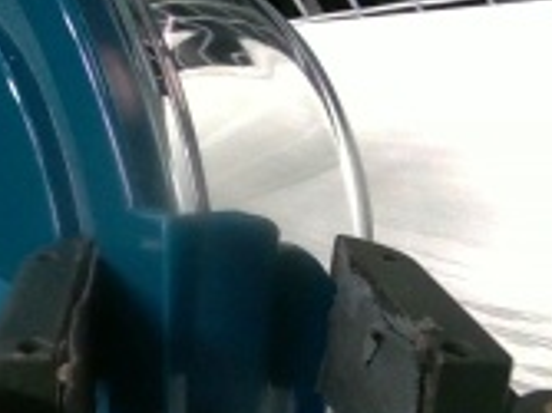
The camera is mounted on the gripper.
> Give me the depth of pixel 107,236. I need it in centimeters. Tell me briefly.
The camera is separated from pixel 107,236 by 9.5 cm.
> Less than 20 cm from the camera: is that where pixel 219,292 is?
yep
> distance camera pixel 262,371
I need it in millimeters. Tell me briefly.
In camera coordinates, pixel 262,371 has a depth of 97 mm.
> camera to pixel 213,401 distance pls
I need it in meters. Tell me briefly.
The distance from the camera to pixel 213,401 is 0.093 m.
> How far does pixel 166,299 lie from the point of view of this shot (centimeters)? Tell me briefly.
Pixel 166,299 has a depth from the camera of 8.8 cm.
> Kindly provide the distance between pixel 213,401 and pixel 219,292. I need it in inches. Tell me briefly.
The distance from pixel 213,401 to pixel 219,292 is 0.6 in.
